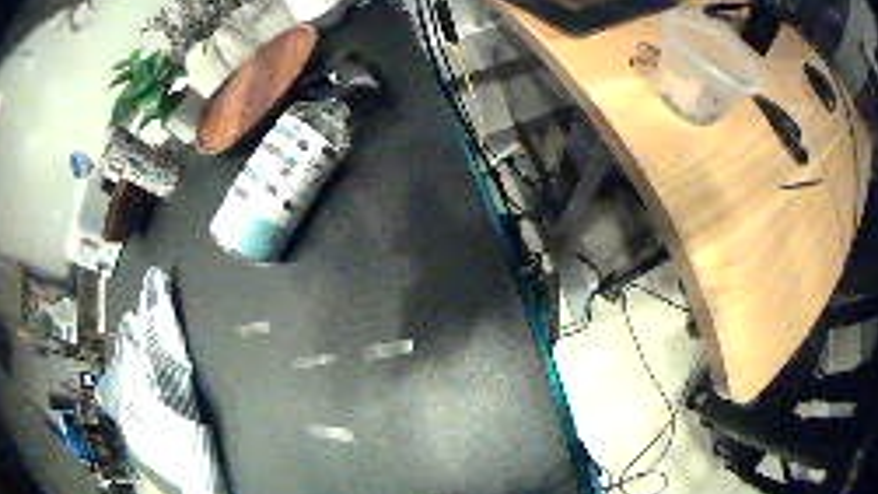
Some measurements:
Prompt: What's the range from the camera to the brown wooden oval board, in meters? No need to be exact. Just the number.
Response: 0.30

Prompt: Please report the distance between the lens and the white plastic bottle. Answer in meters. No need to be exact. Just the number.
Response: 0.19

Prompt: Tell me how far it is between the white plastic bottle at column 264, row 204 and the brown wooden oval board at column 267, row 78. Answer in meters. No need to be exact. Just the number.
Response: 0.26

